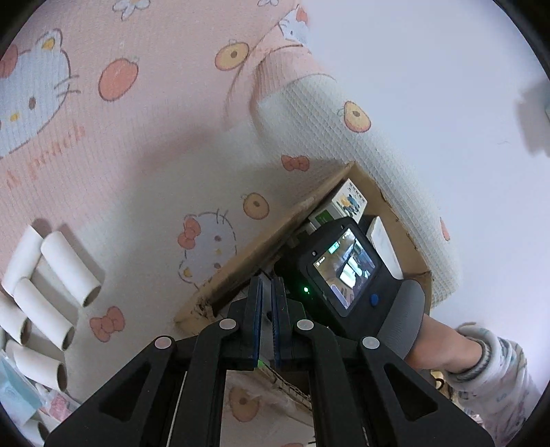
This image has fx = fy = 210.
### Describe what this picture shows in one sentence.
A black gripper with a small screen is held over an open cardboard box resting on a pink and white cat-print cloth, with several white cylindrical objects at the left.

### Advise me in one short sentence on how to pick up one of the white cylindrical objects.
Grip it gently across its narrow width near the middle so it doesn't roll away.

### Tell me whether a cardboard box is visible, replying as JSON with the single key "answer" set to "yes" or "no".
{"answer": "yes"}

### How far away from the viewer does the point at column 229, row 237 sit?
Roughly 348mm.

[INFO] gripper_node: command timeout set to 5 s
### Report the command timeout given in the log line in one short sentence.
The command timeout is 5 s.

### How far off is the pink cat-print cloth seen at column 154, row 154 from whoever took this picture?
319mm.

